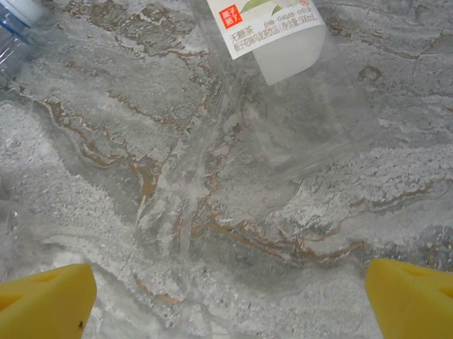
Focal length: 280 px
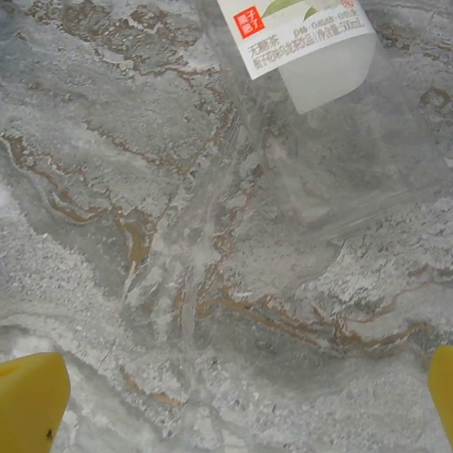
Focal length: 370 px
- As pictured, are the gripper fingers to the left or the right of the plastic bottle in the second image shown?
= left
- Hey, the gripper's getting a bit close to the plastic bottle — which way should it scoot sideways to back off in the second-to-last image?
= left
